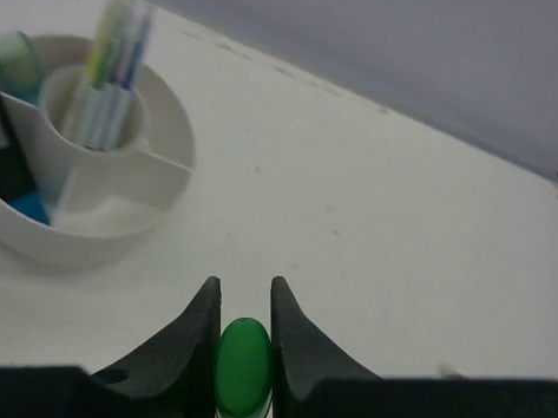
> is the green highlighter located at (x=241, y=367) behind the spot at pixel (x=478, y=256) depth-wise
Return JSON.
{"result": false}
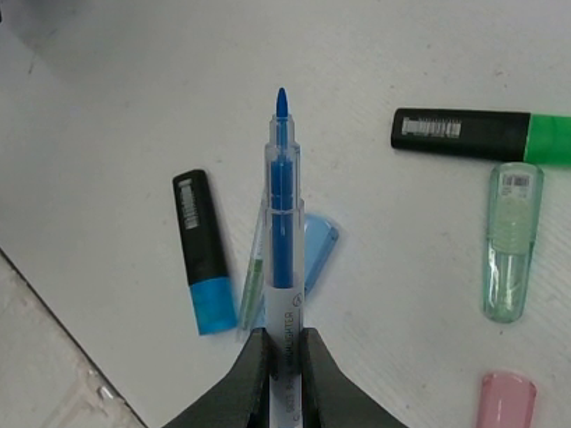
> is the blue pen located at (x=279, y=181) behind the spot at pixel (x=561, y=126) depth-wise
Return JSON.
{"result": false}
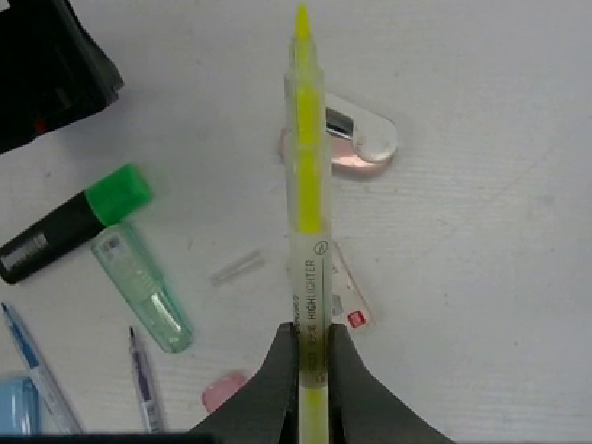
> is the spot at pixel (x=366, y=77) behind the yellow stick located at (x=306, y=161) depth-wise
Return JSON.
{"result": true}
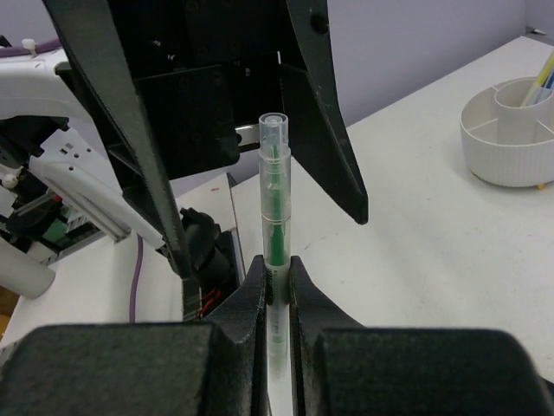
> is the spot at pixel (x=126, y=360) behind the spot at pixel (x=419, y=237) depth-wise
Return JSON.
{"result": false}
